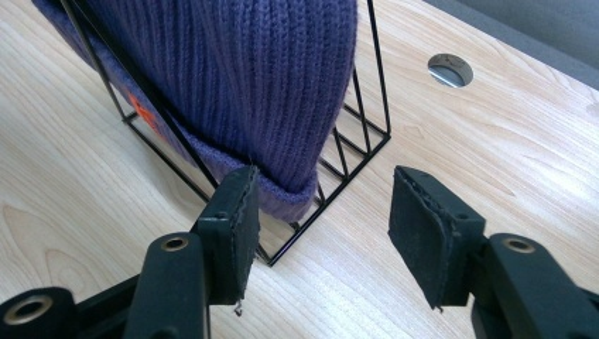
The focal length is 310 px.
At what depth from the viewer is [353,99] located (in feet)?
1.000

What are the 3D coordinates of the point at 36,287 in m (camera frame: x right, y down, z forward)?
(-0.187, 0.084, 0.217)

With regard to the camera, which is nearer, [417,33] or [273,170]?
[273,170]

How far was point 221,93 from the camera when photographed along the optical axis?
0.140 metres

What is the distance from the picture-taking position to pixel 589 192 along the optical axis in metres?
0.269

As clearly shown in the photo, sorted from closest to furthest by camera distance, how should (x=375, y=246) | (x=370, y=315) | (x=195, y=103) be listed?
(x=195, y=103), (x=370, y=315), (x=375, y=246)

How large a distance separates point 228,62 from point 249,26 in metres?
0.019

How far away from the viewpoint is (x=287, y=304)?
219mm

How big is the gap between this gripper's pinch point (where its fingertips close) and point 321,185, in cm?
15.0

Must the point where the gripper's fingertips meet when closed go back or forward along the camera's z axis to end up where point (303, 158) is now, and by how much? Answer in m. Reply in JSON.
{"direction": "forward", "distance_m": 0.029}

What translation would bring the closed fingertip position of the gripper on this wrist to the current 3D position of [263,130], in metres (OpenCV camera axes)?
(-0.024, -0.025, 0.021)

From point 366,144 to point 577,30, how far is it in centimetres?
156.4

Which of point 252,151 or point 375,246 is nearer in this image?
point 252,151

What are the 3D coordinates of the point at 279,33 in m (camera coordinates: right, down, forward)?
(-0.006, -0.046, 0.103)

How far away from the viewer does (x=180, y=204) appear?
0.816ft

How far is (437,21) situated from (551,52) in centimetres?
119.6

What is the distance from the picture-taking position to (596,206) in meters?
0.264

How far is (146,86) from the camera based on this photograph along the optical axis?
15.2cm

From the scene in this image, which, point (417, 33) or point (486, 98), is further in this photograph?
point (417, 33)

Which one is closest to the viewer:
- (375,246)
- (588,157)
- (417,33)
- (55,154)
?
(375,246)

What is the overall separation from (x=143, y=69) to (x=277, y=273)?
0.161 meters

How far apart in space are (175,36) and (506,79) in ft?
1.118

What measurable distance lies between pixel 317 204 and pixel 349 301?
77 millimetres

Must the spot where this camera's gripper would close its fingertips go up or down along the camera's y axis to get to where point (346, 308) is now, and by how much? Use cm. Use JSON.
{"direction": "down", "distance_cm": 9.1}

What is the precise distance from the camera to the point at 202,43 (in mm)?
126

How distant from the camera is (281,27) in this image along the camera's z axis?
0.103 meters

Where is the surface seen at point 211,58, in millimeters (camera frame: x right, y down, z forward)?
(-37, -47, 129)
